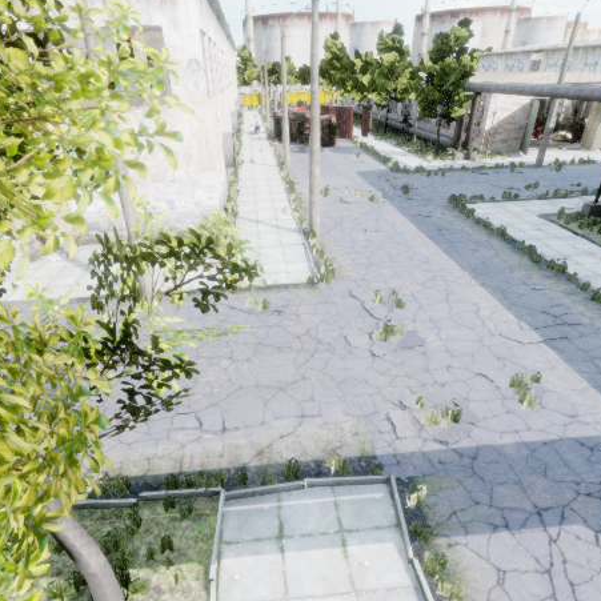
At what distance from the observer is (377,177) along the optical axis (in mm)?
31144

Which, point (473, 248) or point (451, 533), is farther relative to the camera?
point (473, 248)

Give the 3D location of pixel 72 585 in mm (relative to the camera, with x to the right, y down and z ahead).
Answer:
(-3375, 4220, 5802)

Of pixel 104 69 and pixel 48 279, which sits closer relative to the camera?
pixel 104 69

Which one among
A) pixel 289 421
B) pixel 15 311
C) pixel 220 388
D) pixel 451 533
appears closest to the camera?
pixel 15 311

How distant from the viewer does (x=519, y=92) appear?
1079 inches

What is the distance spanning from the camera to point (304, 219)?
894 inches

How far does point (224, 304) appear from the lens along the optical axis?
14213 mm

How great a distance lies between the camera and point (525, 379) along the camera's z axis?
9952 mm

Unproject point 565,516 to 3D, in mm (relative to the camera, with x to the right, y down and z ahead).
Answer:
(4481, 3664, 6957)

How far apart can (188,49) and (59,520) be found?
57.2 feet

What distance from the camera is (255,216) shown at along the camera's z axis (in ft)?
76.6

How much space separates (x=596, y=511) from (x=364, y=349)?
6069 mm

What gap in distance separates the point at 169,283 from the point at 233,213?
9.08m

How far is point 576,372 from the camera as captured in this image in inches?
416

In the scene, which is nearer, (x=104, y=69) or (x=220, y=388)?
(x=104, y=69)

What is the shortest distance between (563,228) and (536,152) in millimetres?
21817

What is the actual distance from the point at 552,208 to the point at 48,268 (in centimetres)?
2446

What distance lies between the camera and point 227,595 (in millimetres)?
5817

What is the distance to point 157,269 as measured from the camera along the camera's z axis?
55.8 feet

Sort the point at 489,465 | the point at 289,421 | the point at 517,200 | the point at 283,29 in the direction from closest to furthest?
the point at 489,465 → the point at 289,421 → the point at 517,200 → the point at 283,29

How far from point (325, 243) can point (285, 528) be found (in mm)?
14123

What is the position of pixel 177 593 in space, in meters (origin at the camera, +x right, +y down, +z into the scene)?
(-1.82, 4.35, 5.84)
